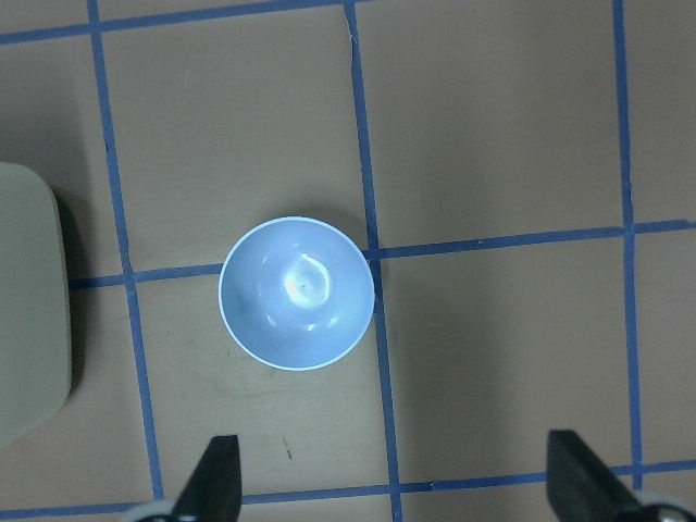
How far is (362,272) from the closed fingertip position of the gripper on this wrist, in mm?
298

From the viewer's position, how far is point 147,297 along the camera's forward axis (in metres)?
0.49

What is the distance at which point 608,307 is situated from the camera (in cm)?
48.3

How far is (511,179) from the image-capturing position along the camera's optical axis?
0.47m

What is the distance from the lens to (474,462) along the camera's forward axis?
50.3cm

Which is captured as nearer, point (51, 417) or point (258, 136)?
point (258, 136)

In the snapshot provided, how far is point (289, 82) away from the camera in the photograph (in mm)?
470

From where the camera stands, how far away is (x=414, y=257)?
48.5 centimetres

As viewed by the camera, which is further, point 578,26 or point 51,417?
point 51,417

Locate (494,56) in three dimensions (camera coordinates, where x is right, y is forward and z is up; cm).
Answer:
(13.2, 46.3, 19.0)

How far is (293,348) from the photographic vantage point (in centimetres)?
47.5

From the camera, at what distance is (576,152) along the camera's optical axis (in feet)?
1.54

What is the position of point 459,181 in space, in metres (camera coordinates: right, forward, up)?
(0.102, 0.475, 0.077)

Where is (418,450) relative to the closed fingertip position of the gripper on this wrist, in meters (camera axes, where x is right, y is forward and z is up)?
(0.055, 0.343, -0.130)

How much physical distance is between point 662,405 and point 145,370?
51.0cm

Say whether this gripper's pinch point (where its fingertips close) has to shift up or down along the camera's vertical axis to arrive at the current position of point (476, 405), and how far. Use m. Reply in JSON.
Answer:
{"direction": "down", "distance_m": 0.082}

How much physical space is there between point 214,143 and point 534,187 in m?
0.30

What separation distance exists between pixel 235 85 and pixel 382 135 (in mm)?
145

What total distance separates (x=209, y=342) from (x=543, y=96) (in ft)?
1.29

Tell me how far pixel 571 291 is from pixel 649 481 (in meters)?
0.21

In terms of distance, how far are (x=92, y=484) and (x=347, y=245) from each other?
1.189ft

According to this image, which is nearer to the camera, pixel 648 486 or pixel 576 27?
pixel 576 27

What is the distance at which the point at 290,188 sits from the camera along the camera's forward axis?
48.2cm

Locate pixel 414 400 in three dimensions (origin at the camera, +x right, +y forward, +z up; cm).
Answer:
(6.3, 49.8, -13.6)

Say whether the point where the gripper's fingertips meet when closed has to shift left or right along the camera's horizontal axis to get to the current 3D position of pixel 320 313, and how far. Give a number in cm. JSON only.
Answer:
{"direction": "left", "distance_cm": 4.2}
